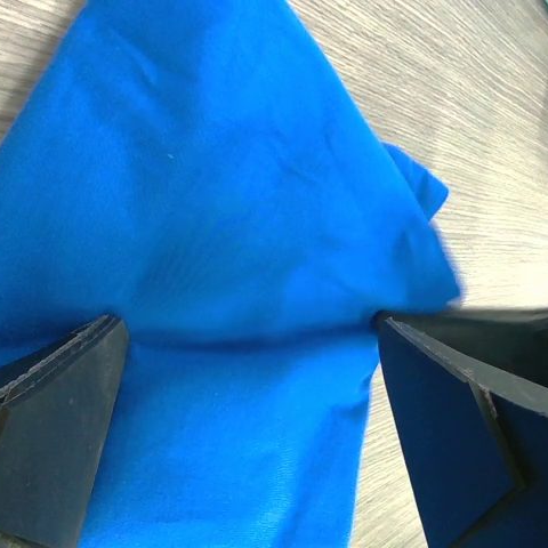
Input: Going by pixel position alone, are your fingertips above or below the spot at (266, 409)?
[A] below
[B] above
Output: [B]
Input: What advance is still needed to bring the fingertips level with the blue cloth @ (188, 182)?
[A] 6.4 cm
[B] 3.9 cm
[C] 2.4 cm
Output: [B]
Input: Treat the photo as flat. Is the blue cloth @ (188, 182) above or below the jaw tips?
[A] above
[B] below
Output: [A]
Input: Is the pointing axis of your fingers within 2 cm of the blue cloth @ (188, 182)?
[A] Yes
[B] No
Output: [B]
